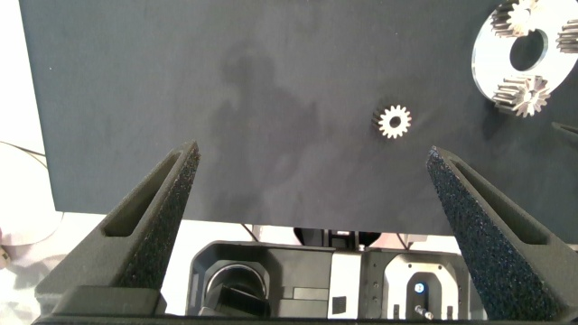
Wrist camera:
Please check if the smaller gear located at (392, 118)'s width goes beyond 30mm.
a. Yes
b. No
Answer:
a.
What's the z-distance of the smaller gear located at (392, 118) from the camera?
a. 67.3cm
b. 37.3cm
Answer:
b.
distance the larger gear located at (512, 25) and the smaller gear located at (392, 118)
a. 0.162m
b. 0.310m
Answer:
a.
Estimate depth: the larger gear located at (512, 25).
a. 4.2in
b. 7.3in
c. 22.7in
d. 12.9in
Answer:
d.
